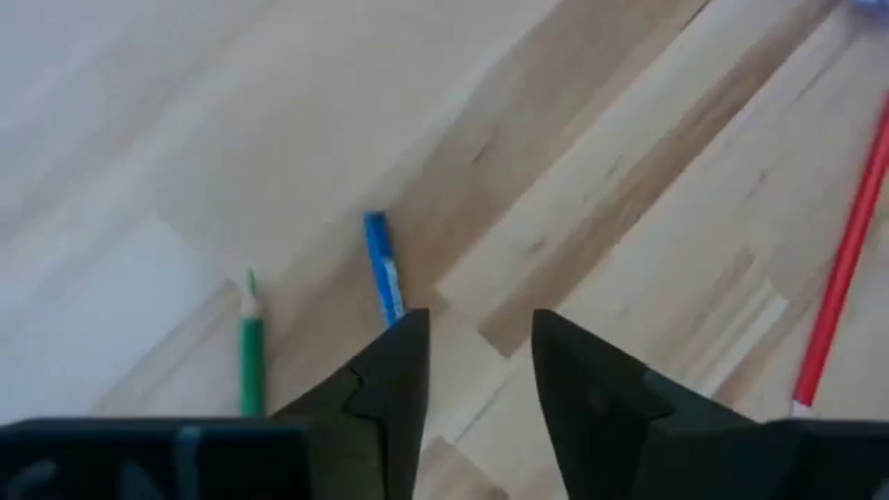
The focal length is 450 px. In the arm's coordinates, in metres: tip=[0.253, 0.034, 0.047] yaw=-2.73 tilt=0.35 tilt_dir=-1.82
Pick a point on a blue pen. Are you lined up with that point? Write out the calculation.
Blue pen: pixel (382, 264)
Spot straight below the gripper: (439, 293)
Offset right in the picture ~ -0.022 m
Offset up in the picture ~ 0.013 m
Picture right, in the arm's axes = (cos(yaw), sin(yaw)) = (cos(-2.73), sin(-2.73)) = (-0.916, -0.400)
Picture up, in the arm's axes = (-sin(yaw), cos(yaw)) = (0.400, -0.916)
Move = offset right * picture right + offset up * picture up = -0.022 * (-0.916, -0.400) + 0.013 * (0.400, -0.916) = (0.025, -0.003) m
Goal = tip + move = (0.253, 0.034) + (0.025, -0.003) = (0.278, 0.031) m
Length of the move = sqrt(0.025**2 + (-0.003)**2) = 0.025 m
Lined up (within 0.02 m)? 0.025 >= 0.02, so no
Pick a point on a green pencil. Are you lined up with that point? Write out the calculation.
Green pencil: pixel (250, 353)
Spot straight below the gripper: (439, 293)
Offset right in the picture ~ -0.068 m
Offset up in the picture ~ -0.017 m
Picture right, in the arm's axes = (cos(yaw), sin(yaw)) = (cos(-2.73), sin(-2.73)) = (-0.916, -0.400)
Picture up, in the arm's axes = (-sin(yaw), cos(yaw)) = (0.400, -0.916)
Move = offset right * picture right + offset up * picture up = -0.068 * (-0.916, -0.400) + (-0.017) * (0.400, -0.916) = (0.055, 0.043) m
Goal = tip + move = (0.253, 0.034) + (0.055, 0.043) = (0.308, 0.077) m
Length of the move = sqrt(0.055**2 + 0.043**2) = 0.070 m
Lined up (within 0.02 m)? 0.070 >= 0.02, so no
